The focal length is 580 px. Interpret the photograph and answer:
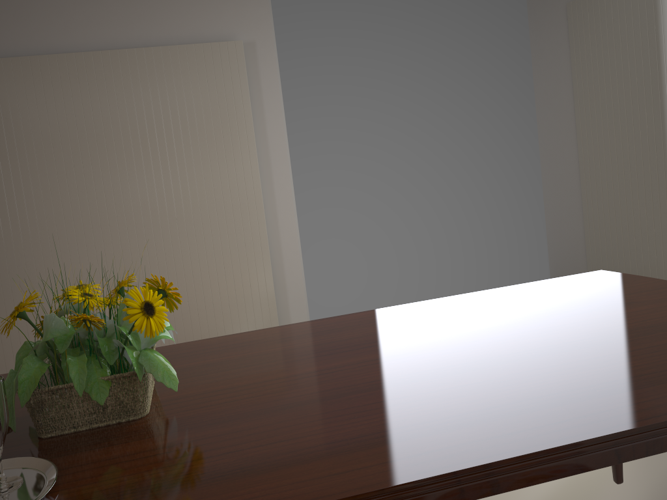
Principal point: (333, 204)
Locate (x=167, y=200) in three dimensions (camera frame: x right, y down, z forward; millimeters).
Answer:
(-1052, -24, 3654)

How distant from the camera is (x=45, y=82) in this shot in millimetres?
3466

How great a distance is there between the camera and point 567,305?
128 cm

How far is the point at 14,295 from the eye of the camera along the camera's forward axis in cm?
350

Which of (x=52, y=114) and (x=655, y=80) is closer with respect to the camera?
(x=655, y=80)

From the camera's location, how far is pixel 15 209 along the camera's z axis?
3474mm

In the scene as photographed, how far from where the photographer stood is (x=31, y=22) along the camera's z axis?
138 inches

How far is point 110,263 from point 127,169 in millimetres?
598

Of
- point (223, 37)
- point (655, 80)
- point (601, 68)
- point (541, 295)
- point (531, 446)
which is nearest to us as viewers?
point (531, 446)

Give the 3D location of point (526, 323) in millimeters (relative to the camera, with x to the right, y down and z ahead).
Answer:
(400, 247, 1192)

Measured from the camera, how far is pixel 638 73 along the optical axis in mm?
3196

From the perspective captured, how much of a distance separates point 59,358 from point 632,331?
1032 millimetres

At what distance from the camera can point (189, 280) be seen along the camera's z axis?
371 cm

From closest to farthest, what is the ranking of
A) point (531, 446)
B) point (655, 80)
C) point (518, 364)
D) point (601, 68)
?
point (531, 446), point (518, 364), point (655, 80), point (601, 68)

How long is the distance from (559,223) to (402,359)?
342cm

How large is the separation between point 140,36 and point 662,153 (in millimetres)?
3136

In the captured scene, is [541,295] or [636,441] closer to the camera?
[636,441]

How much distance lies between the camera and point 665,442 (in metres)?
0.75

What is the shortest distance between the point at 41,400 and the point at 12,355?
3.09 m

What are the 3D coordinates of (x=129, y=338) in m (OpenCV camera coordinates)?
(-0.33, 0.22, 0.94)

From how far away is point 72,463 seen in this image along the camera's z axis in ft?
2.69

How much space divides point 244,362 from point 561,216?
11.4 ft

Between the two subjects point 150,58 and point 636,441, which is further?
point 150,58
